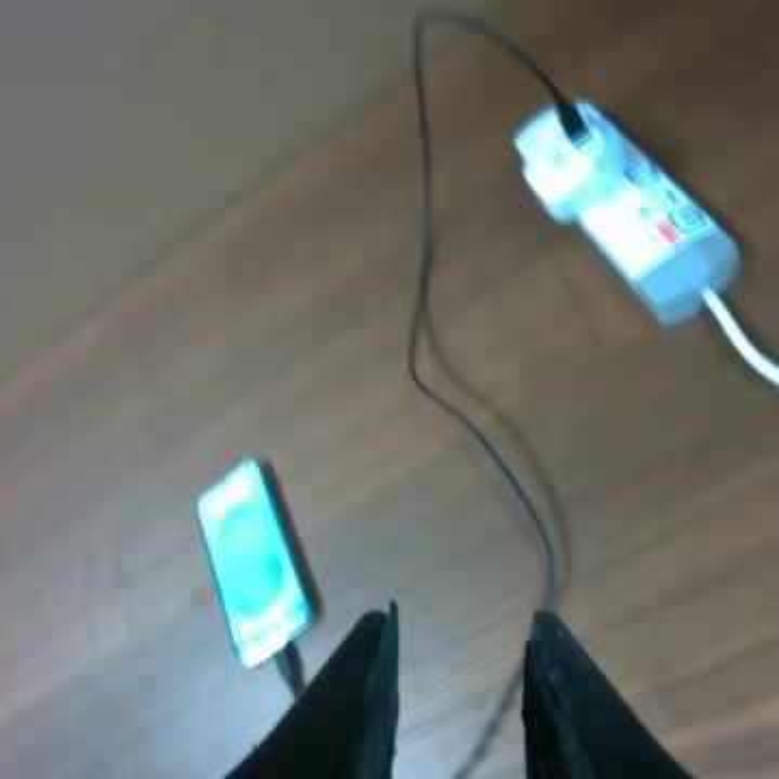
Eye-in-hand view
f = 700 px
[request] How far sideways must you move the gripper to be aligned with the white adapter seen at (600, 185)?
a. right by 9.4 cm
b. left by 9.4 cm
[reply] a
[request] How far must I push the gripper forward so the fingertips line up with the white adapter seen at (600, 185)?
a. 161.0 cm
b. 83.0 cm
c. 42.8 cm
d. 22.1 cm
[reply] c
